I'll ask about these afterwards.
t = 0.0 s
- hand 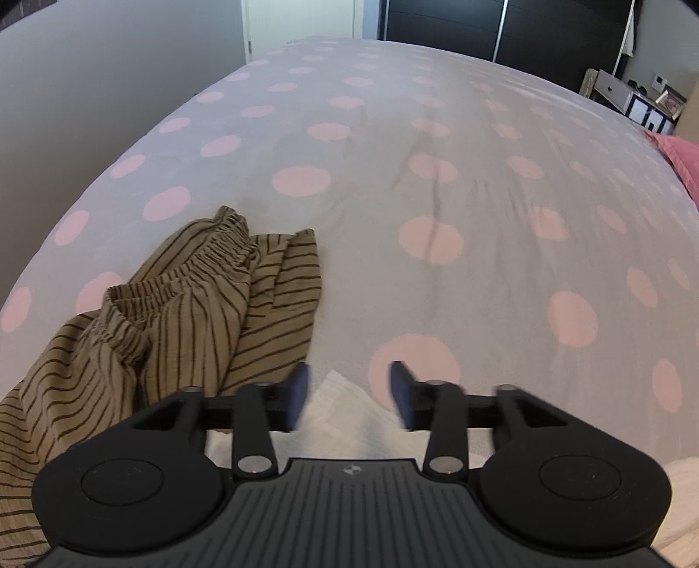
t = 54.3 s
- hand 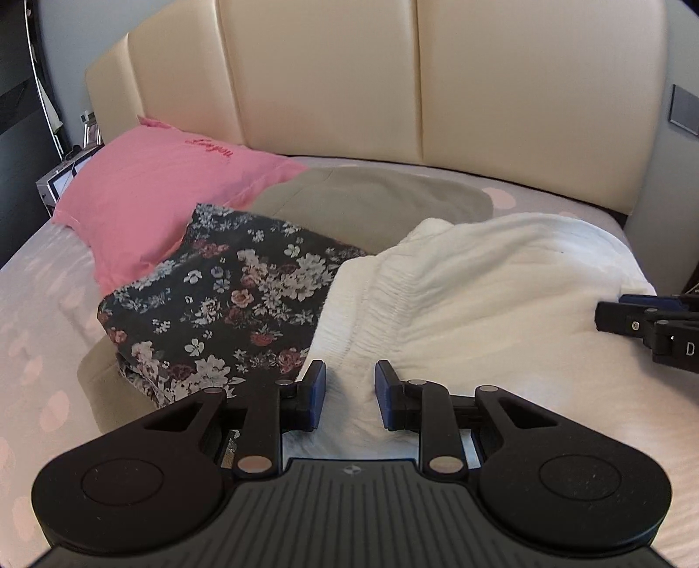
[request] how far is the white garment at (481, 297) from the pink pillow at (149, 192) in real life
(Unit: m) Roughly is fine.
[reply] roughly 0.57 meters
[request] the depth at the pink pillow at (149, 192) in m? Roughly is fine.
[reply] 0.49 meters or so.
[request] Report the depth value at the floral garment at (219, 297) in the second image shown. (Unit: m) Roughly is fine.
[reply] Its depth is about 0.26 meters.
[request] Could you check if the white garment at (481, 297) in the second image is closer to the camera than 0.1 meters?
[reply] No
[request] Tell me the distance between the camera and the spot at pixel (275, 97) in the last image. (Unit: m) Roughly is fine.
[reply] Looks like 0.62 meters.
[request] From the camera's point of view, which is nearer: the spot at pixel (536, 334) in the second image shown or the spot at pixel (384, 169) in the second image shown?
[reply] The spot at pixel (536, 334) in the second image shown is closest.
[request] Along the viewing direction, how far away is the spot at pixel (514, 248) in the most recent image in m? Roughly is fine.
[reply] Maybe 0.17 meters.
